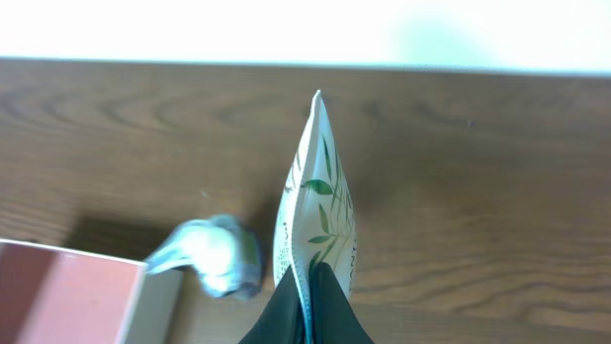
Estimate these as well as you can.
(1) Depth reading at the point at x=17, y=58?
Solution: 58.9 centimetres
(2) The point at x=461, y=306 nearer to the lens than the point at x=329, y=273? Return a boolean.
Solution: False
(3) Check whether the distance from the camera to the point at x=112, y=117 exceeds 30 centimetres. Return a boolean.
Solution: True
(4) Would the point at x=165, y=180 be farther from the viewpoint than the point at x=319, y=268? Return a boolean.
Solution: True
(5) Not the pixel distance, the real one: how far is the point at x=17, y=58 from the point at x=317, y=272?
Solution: 77.4 centimetres
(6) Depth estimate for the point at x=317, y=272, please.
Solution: 8.4 centimetres
